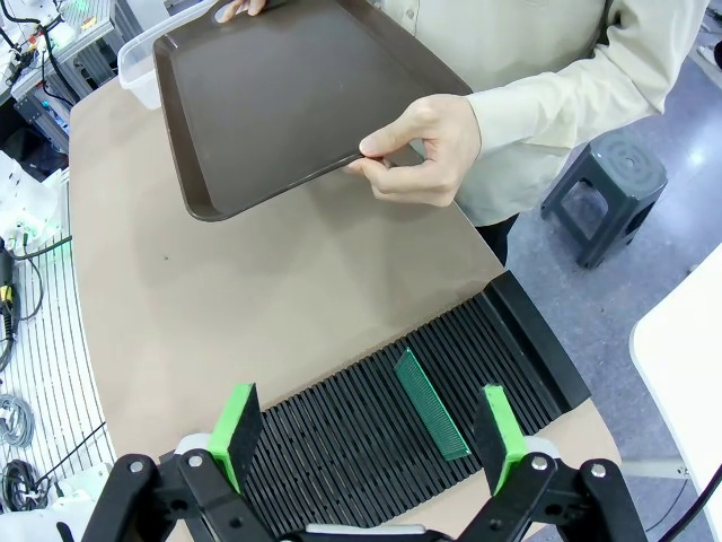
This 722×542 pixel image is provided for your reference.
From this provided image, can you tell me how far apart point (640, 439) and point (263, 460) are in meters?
1.33

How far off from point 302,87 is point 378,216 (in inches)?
8.15

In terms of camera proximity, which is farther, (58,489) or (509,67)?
(58,489)

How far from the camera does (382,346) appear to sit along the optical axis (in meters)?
0.49

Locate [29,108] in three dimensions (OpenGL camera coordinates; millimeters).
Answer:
(-1559, 810, -1314)

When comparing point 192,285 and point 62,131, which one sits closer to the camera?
point 192,285

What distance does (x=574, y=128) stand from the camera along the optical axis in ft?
1.20

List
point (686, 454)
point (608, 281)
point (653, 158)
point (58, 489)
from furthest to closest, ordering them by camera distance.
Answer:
point (608, 281) > point (653, 158) > point (58, 489) > point (686, 454)

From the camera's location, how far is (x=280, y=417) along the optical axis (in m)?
0.45

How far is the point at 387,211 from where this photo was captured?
560 millimetres

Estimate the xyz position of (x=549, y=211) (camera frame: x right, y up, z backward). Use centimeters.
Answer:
(73.3, 26.8, -143.7)

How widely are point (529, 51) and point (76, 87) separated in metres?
1.96

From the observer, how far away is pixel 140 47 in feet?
2.29

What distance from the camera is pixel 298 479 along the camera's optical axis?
1.382 feet

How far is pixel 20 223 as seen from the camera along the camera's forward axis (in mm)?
742

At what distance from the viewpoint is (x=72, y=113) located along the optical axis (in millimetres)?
768

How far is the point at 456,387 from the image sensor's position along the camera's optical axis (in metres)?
0.44

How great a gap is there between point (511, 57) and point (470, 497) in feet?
1.65

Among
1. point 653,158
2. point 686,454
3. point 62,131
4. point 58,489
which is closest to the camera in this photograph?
point 686,454

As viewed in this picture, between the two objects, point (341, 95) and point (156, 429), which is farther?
point (156, 429)

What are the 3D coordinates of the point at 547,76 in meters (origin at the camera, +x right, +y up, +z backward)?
(0.194, 0.212, -0.351)

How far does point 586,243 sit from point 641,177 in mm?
363

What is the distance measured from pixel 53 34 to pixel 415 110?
1868 mm
